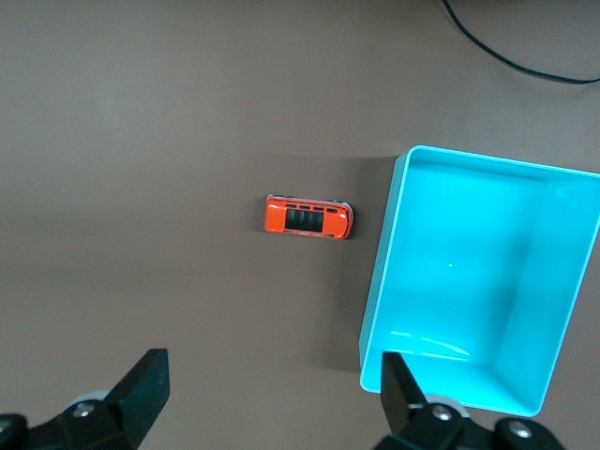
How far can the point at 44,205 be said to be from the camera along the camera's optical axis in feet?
1.79

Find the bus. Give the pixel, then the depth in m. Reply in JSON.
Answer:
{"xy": [307, 217], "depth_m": 0.485}

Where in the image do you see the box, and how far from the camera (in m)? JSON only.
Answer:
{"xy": [380, 281], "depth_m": 0.453}

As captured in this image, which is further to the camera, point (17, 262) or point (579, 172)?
point (17, 262)

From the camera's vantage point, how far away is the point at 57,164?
0.54 m

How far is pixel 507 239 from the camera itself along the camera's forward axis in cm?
53.2

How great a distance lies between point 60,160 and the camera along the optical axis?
21.04 inches

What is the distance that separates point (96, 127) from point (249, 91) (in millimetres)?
232

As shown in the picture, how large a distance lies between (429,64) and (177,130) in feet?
1.20

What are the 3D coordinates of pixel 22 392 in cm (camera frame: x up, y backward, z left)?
(-27.8, -60.3, 46.8)

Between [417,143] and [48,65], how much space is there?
0.54 metres

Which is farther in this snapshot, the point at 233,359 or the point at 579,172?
the point at 233,359

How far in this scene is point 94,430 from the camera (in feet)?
0.32

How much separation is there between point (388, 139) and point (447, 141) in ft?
0.28

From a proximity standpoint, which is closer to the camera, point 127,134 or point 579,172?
point 579,172

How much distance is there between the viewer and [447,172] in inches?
20.45

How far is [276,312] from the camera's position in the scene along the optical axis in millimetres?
565

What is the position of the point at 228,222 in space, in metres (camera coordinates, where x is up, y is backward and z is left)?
(0.006, -0.543, 0.111)

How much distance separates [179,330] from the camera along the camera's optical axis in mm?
575
